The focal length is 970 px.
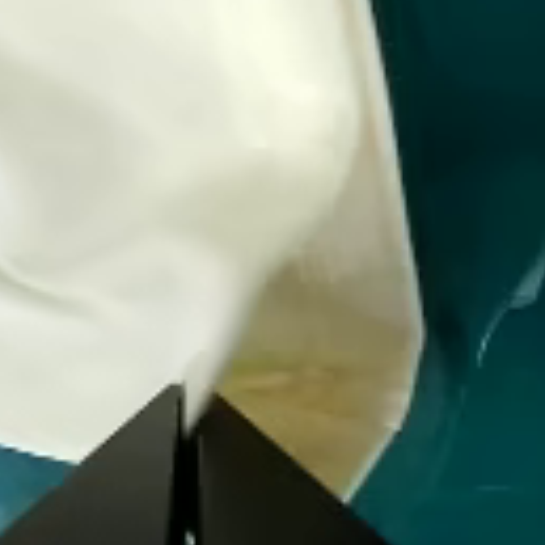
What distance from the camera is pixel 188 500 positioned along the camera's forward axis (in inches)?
5.90

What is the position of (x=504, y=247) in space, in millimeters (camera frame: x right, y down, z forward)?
(41, -4, 179)

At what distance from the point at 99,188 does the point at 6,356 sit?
61 millimetres

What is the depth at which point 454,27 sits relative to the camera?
0.155 metres

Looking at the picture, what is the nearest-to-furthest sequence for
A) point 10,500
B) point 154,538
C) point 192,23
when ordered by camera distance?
point 154,538, point 192,23, point 10,500

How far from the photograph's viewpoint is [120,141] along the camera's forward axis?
0.601 feet

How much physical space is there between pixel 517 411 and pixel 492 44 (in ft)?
0.269

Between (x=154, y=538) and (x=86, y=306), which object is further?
(x=86, y=306)

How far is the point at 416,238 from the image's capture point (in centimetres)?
18.2

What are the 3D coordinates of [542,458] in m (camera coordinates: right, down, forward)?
(0.056, 0.039, 0.213)

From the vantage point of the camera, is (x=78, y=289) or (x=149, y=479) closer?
(x=149, y=479)

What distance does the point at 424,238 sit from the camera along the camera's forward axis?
18.1 cm

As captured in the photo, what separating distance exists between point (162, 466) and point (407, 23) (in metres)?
0.079

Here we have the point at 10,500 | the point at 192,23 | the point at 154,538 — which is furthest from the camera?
the point at 10,500

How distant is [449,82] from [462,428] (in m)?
0.083

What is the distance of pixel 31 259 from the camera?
20.5 centimetres

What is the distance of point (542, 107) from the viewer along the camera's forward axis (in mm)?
160

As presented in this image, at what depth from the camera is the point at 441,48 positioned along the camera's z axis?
0.517ft

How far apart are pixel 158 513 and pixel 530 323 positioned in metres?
0.093

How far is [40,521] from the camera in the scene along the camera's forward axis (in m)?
0.112

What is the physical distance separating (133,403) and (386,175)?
0.296 ft

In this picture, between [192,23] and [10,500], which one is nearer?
[192,23]

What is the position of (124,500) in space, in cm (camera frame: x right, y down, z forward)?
(-1.8, 2.8, 11.9)
